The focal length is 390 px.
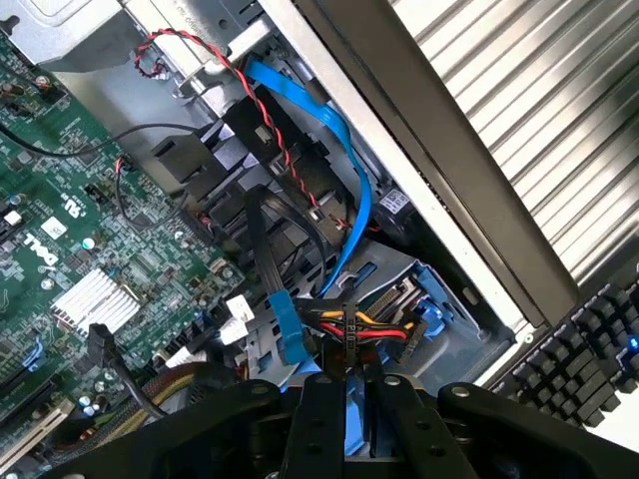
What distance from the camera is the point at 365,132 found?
16.9 centimetres

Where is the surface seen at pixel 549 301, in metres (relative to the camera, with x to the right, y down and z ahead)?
(0.120, 0.030, 0.203)

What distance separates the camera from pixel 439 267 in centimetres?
20.7

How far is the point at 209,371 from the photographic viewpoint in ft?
0.841

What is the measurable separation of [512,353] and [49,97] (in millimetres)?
336

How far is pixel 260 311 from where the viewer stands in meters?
0.265

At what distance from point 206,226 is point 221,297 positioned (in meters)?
0.060

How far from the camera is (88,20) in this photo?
7.84 inches

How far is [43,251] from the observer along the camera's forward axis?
0.934 feet

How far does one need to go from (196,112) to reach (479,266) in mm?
234

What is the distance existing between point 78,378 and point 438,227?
294 millimetres

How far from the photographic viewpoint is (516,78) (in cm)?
37.4

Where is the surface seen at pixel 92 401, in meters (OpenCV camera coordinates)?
(-0.177, 0.124, 0.304)

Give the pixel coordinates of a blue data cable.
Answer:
(363, 192)

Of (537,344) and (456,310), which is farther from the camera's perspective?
(537,344)

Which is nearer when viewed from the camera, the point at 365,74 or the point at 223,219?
the point at 365,74

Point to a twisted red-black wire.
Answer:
(271, 121)

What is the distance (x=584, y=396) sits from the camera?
40.5 centimetres

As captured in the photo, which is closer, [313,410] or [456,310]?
[313,410]
